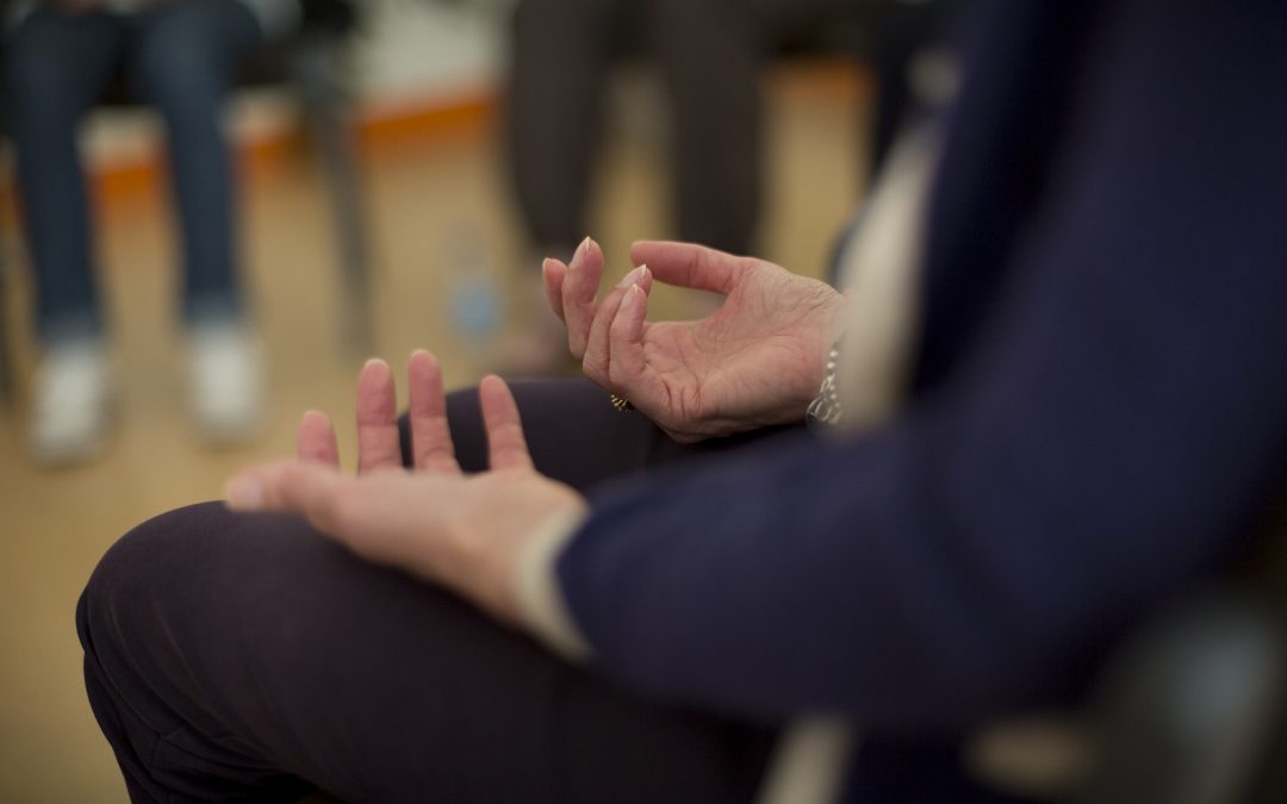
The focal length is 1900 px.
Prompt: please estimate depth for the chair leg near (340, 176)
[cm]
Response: 260.9

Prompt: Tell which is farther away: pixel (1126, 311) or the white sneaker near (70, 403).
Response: white sneaker near (70, 403)

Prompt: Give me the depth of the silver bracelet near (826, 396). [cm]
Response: 111.8

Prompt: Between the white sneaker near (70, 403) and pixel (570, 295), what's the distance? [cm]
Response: 123.6

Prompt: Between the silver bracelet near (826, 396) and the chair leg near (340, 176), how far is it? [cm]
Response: 161.0

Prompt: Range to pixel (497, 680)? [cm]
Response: 94.9

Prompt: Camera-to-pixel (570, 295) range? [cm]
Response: 119.3

